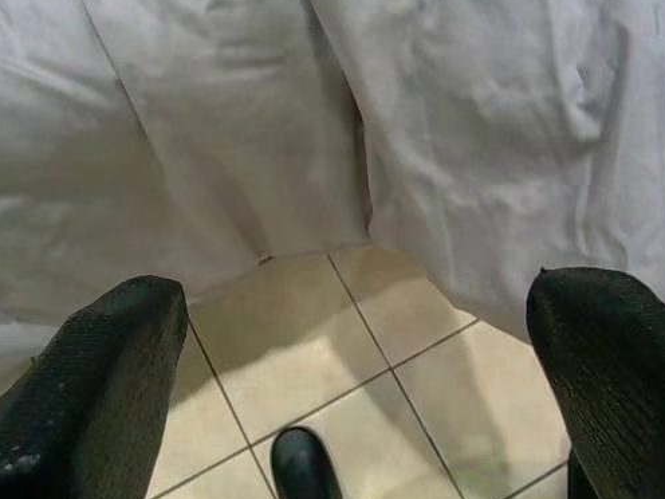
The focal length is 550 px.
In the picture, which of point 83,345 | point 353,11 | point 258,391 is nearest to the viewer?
point 83,345

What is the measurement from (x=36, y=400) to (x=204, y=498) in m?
0.657

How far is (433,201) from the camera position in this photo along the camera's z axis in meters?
0.323

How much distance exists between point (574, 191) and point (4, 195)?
0.311m

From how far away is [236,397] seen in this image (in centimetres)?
66.8

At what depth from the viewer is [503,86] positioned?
0.258 m

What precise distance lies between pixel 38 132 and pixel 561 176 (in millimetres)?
274

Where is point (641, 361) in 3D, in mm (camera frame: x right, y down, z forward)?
(39, 14, 68)

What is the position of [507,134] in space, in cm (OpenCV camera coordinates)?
(8.7, -5.7, 27.0)

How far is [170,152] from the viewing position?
0.326m

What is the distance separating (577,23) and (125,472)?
25.4 centimetres

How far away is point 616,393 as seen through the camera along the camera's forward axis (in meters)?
0.073

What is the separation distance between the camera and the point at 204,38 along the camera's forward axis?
0.927 feet

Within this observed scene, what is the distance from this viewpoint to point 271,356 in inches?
26.92

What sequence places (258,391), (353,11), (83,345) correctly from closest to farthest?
1. (83,345)
2. (353,11)
3. (258,391)

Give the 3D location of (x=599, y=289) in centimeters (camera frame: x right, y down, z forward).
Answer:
(4.1, 0.6, 8.3)

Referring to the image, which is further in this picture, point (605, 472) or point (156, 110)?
point (156, 110)

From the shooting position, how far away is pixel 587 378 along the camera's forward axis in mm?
80

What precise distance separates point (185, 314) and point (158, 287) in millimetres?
14

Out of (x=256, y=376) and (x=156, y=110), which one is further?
(x=256, y=376)

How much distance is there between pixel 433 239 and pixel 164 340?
0.268 metres

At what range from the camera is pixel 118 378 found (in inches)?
2.67

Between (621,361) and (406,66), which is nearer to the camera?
(621,361)
